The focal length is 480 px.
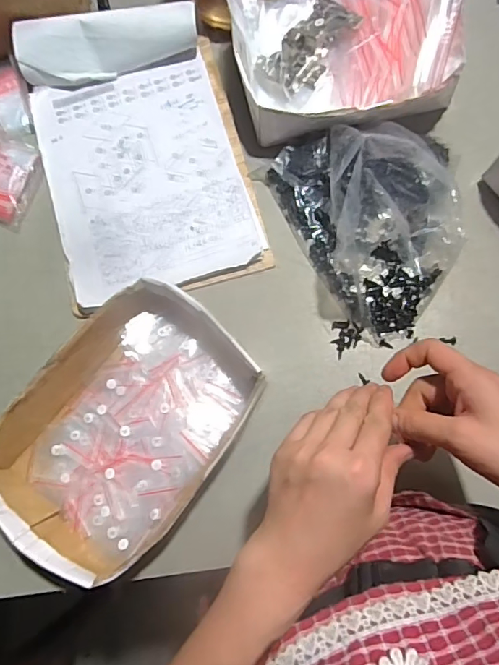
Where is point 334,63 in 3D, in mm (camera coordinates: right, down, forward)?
(98, -306, 546)

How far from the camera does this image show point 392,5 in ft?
1.711

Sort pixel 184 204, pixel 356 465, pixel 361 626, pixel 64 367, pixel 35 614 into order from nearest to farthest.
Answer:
pixel 361 626 → pixel 356 465 → pixel 64 367 → pixel 184 204 → pixel 35 614

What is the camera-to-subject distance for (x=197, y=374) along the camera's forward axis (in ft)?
1.614

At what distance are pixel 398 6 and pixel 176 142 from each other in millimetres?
283

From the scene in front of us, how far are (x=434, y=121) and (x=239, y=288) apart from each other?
31.5 cm

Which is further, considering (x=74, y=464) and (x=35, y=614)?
(x=35, y=614)

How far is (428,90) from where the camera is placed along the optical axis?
50.0 centimetres

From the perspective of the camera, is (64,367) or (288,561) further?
(64,367)

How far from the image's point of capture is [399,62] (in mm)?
508

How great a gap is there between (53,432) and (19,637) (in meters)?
0.902

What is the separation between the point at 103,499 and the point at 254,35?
1.749 feet

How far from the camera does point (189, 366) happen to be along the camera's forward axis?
49.4 cm

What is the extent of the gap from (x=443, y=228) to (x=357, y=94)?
0.581 feet

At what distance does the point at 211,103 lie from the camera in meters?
0.570

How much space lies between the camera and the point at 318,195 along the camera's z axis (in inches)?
20.14

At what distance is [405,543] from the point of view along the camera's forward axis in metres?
0.347

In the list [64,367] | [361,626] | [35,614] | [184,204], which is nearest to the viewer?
[361,626]

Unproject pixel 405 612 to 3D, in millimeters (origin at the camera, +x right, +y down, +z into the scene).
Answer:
(82, 146, 248)

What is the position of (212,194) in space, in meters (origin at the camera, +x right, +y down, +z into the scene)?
(-0.040, -0.155, 0.545)

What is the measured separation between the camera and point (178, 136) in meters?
0.560

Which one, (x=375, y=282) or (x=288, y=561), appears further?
(x=375, y=282)
